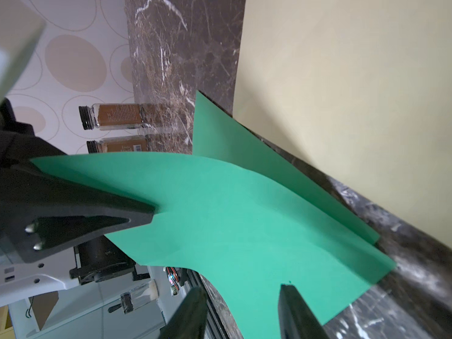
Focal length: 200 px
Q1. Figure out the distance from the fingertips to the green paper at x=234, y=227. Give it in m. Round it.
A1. 0.07

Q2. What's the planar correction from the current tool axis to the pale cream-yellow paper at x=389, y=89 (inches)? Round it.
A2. right 2, up 3

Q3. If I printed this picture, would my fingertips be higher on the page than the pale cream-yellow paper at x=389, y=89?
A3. no

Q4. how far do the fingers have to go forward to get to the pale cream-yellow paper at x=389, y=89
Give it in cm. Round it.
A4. 2

